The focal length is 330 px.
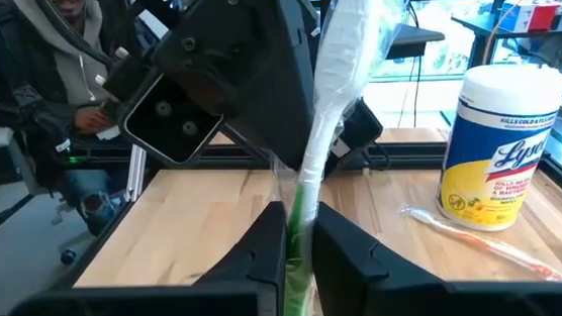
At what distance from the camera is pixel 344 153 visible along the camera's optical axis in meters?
0.201

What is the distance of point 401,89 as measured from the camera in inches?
139.67

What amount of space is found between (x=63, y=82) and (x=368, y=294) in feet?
4.492

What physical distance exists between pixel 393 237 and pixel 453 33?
3.501 meters

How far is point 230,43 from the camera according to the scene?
123mm

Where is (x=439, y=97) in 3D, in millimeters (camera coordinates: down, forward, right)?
(-599, 3256, 1560)

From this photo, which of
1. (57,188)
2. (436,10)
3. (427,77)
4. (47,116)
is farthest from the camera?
(427,77)

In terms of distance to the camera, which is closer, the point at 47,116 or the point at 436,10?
the point at 47,116

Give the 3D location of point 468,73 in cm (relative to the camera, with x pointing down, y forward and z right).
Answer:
(-11.0, 42.8, 24.3)

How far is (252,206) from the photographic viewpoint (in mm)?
551

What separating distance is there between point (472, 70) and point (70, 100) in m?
1.261

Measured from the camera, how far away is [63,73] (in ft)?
3.673

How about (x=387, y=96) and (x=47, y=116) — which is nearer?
(x=47, y=116)

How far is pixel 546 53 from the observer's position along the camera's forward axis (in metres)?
2.574

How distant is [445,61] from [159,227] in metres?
3.671

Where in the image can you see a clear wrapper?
(330, 107)

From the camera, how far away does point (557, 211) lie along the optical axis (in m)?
0.501

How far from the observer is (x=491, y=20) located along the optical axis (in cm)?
217.9
